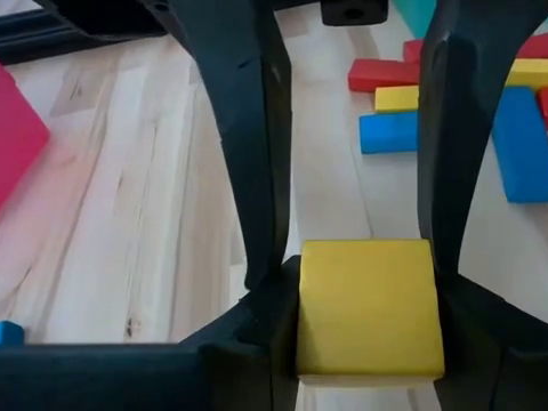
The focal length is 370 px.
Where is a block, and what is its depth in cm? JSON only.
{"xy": [367, 307], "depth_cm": 7.8}
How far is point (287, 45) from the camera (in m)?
0.358
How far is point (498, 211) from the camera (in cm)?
22.2
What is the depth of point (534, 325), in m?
0.065
